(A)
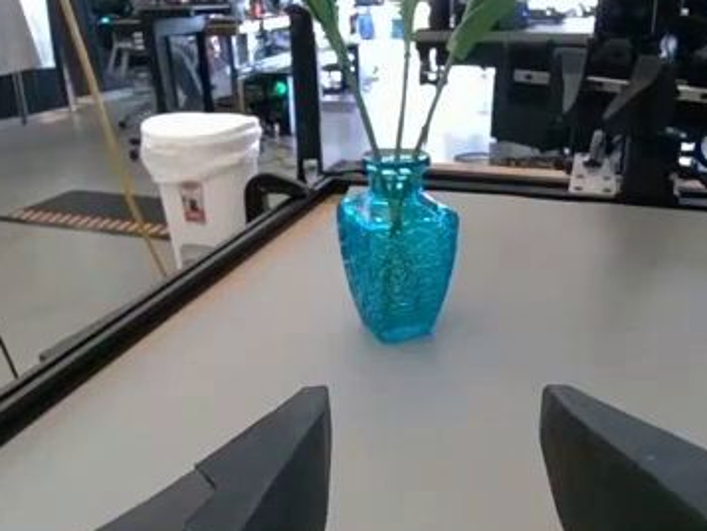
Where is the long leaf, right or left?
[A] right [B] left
[A] right
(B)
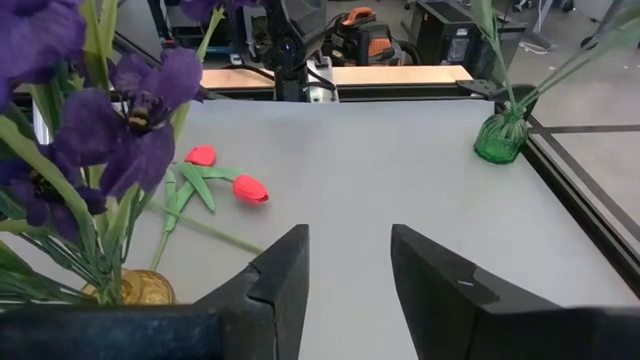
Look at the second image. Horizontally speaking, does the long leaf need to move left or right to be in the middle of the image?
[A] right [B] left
[A] right
